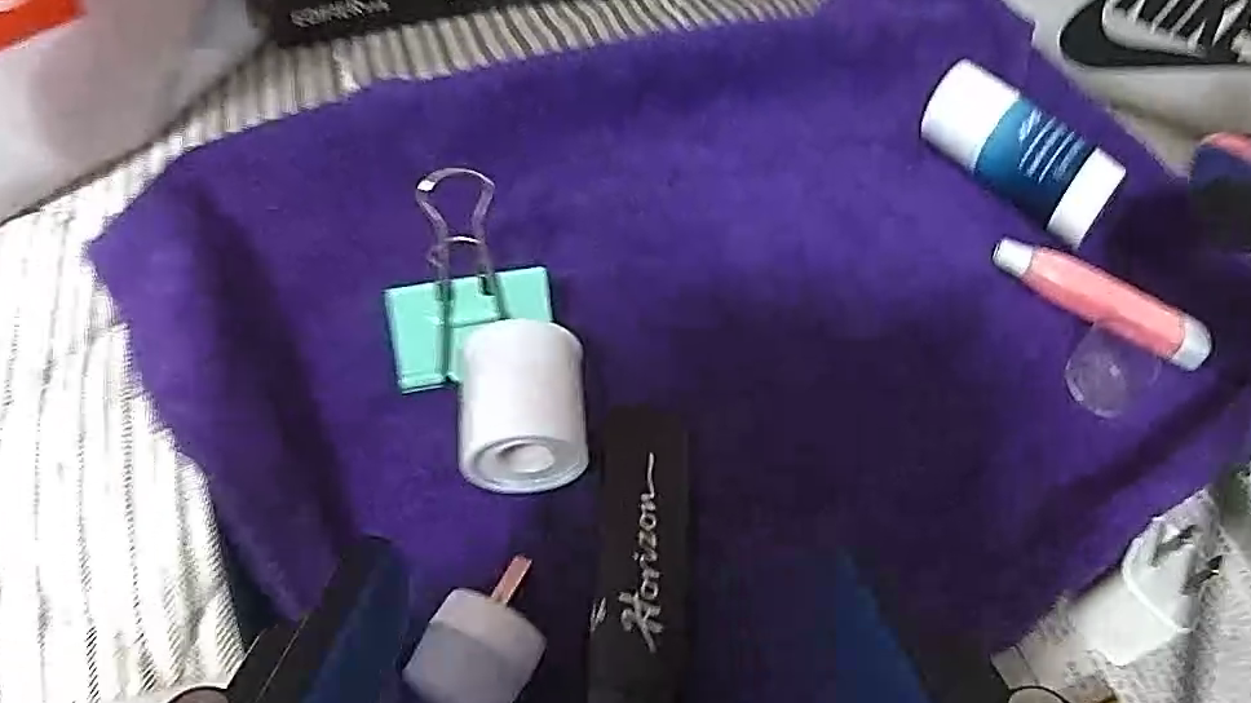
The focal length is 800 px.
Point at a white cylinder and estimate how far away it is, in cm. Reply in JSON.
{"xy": [524, 407], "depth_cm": 17.3}
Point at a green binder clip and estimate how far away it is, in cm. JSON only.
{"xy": [465, 310], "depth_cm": 19.9}
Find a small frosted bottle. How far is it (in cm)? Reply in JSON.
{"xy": [476, 659], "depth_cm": 14.5}
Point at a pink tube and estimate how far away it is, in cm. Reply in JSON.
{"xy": [1103, 304], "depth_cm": 23.2}
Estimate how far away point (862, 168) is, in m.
0.273
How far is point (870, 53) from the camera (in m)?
0.288
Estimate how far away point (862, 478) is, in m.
0.198
